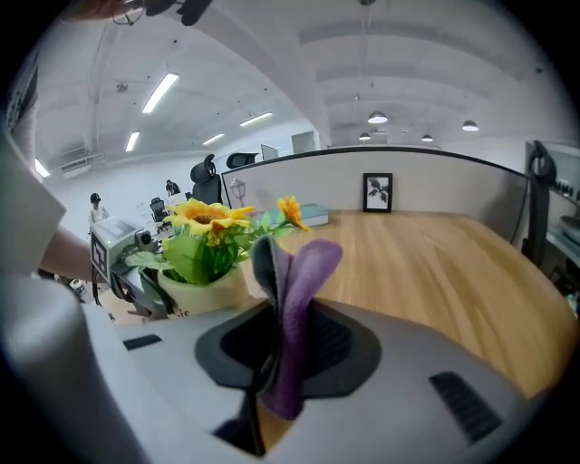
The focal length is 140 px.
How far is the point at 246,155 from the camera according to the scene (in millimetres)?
1094

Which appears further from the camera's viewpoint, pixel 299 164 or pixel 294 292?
pixel 299 164

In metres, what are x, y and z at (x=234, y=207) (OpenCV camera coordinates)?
(-0.328, -0.132, 0.777)

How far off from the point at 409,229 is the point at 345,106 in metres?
5.517

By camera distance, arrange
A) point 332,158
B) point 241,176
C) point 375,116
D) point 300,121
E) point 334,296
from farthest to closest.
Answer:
point 300,121 > point 375,116 > point 241,176 > point 332,158 > point 334,296

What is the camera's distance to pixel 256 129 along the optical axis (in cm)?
437.9

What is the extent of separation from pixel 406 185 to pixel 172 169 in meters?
6.396

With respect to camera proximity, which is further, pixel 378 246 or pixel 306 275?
pixel 378 246

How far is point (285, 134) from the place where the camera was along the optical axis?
427.7 centimetres

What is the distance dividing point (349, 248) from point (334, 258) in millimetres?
226

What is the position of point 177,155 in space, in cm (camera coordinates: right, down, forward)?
(-437.4, -288.4, 404.8)

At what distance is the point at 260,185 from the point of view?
25.60 inches

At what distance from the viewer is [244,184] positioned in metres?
0.598

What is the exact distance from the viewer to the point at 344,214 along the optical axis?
0.508 meters

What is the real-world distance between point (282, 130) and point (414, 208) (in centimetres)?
515.5

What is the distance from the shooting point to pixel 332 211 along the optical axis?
558 mm

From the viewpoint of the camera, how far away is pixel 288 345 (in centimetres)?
8.3

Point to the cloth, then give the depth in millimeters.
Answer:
(298,299), 87 millimeters
